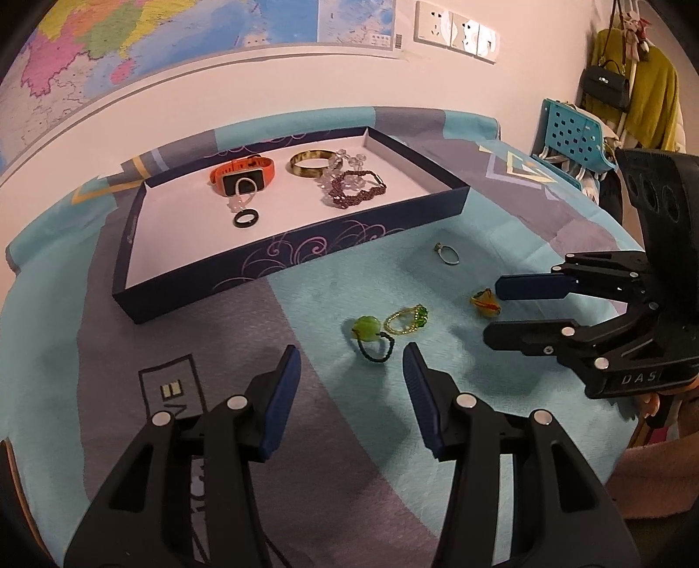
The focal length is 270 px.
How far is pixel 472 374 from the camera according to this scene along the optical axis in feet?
0.445

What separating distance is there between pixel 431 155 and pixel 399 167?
81mm

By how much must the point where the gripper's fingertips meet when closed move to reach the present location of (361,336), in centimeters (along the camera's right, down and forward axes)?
(0.6, -0.5, 1.3)

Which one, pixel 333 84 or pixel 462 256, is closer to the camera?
pixel 462 256

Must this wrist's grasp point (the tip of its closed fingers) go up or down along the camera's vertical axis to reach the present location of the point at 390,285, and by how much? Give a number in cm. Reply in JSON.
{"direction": "up", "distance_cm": 3.3}

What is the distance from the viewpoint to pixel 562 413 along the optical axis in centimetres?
11.3

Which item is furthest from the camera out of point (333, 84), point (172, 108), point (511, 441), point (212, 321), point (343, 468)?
point (333, 84)

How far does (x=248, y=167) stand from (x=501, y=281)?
0.917ft

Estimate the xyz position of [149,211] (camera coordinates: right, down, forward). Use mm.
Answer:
(-211, -74, 215)

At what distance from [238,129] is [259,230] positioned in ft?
0.682

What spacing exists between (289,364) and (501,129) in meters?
0.774

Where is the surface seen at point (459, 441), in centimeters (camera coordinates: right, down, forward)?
(3.1, 4.6, 6.3)

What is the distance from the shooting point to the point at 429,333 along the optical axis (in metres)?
0.154

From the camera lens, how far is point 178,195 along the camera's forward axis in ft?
0.798

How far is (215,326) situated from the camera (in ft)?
0.484

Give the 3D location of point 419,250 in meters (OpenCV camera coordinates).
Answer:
(0.053, -0.025, 0.203)

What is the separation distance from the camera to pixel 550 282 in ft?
0.478

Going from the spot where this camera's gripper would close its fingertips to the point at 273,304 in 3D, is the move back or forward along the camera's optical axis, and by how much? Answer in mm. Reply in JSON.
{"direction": "forward", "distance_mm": 31}

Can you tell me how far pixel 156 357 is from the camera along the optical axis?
0.128 m

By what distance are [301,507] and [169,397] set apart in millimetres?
90

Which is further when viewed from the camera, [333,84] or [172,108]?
[333,84]

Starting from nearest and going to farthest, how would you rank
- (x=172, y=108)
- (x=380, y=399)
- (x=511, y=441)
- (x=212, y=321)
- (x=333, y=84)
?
(x=511, y=441)
(x=380, y=399)
(x=212, y=321)
(x=172, y=108)
(x=333, y=84)

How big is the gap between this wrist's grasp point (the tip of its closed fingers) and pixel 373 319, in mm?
24

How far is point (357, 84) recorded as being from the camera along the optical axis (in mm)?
346

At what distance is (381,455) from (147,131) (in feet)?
1.399

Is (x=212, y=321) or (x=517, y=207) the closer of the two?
(x=212, y=321)

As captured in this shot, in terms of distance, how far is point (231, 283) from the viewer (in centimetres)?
16.5
